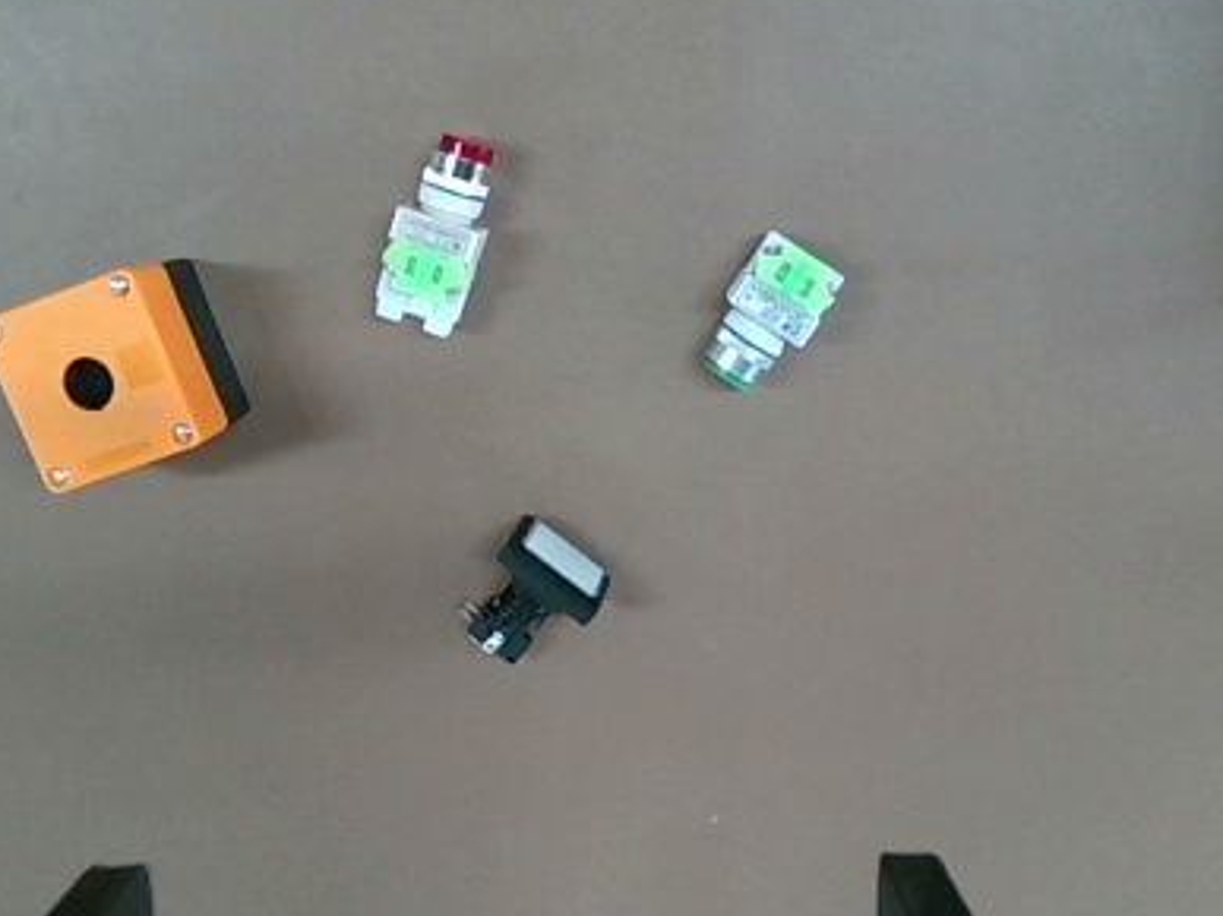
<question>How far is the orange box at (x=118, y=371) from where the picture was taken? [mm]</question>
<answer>Roughly 495 mm from the viewpoint.</answer>
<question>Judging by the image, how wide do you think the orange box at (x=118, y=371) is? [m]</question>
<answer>Something like 0.09 m.</answer>
